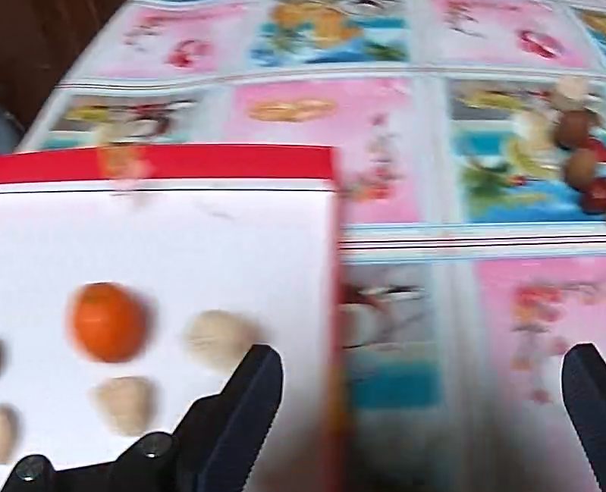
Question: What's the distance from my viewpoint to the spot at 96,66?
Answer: Somewhere near 34.6 cm.

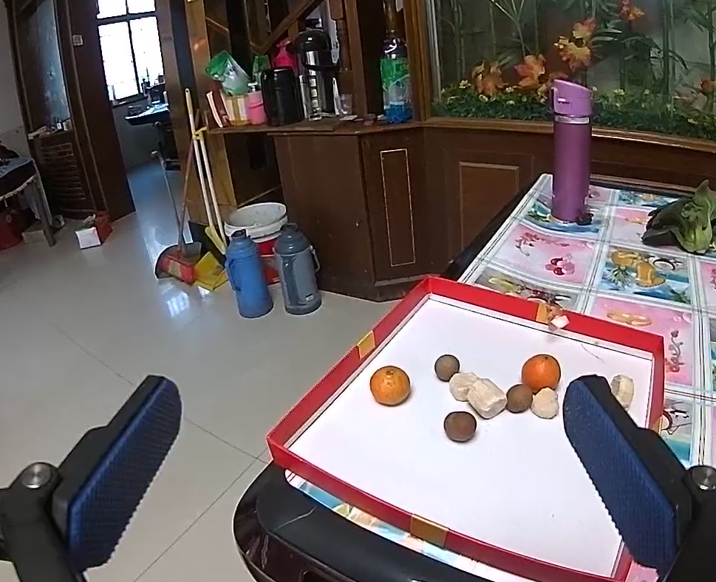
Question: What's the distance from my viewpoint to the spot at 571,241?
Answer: Somewhere near 58.9 cm.

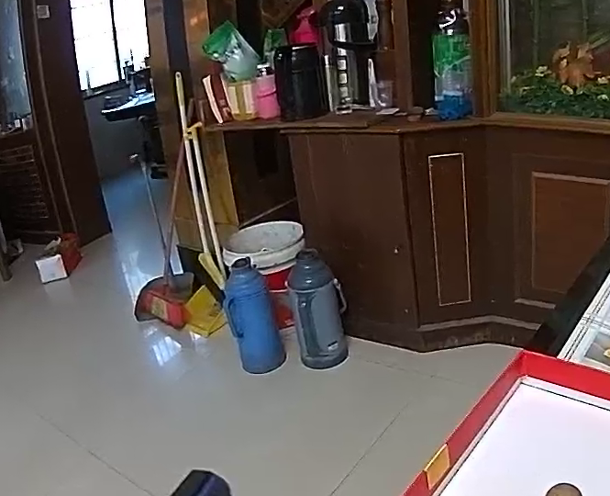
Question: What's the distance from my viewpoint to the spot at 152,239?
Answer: Somewhere near 321.1 cm.

